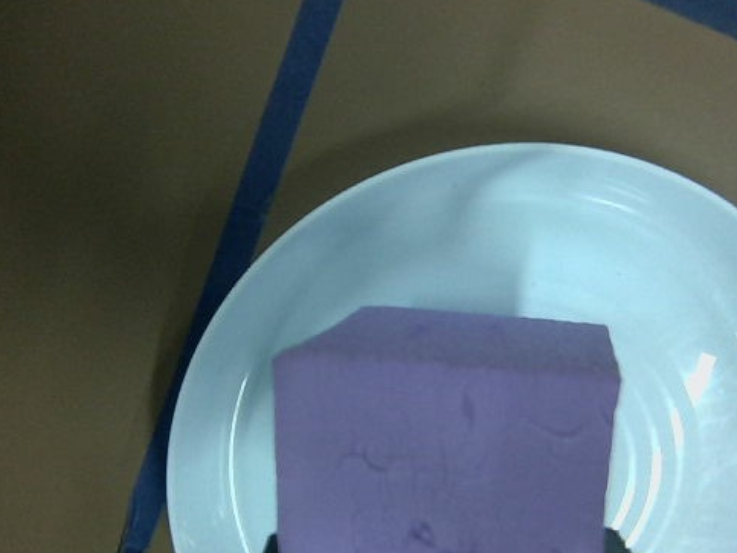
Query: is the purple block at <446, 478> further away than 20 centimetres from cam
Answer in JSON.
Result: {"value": false}
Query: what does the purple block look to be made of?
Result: Foam or a similar soft material
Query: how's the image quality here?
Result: Dim and a bit soft, with some glare
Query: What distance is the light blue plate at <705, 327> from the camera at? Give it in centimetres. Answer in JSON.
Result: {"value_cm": 21.1}
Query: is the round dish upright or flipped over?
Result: It looks upright, with the block over its inner face.
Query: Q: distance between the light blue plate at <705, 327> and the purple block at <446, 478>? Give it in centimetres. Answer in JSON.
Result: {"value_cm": 12.5}
